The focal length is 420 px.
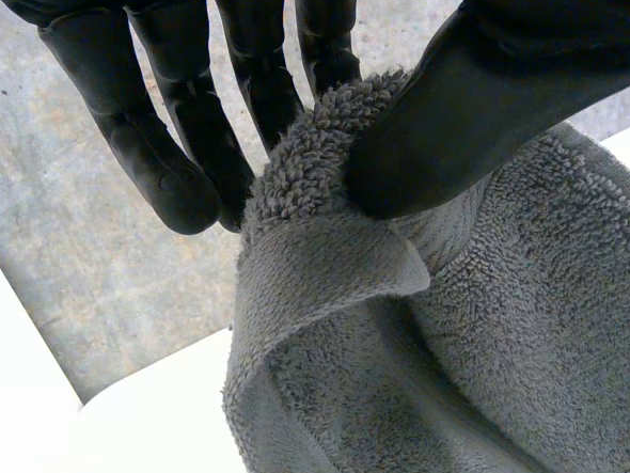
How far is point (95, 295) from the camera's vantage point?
2.162 ft

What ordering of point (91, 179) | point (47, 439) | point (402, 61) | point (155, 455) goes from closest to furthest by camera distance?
point (155, 455) → point (47, 439) → point (91, 179) → point (402, 61)

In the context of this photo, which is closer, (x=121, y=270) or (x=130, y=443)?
(x=130, y=443)

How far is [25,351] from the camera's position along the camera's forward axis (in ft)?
1.917

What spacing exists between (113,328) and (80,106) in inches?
13.79

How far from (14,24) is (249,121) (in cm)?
35.4

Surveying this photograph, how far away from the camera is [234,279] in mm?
700

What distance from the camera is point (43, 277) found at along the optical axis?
636mm

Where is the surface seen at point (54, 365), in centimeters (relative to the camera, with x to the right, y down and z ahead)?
(-40.4, 20.1, 63.9)

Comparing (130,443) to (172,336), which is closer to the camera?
(130,443)

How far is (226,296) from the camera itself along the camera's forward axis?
0.712m

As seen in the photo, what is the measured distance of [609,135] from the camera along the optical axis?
870mm

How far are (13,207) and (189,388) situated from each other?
0.381 meters

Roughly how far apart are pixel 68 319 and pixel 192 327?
19.1cm

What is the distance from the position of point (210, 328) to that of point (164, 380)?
0.413 feet

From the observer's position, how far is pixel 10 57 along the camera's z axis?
589 mm

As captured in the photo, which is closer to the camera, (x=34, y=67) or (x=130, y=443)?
(x=130, y=443)

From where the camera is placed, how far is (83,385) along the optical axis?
2.192 feet

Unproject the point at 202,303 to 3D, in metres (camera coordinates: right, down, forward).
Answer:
(-0.190, 0.113, 0.703)

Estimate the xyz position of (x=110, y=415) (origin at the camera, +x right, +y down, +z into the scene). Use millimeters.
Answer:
(-282, 248, 570)

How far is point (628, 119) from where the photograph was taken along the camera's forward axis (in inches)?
34.51

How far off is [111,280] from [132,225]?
9.4 centimetres

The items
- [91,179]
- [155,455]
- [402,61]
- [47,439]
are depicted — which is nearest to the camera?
[155,455]
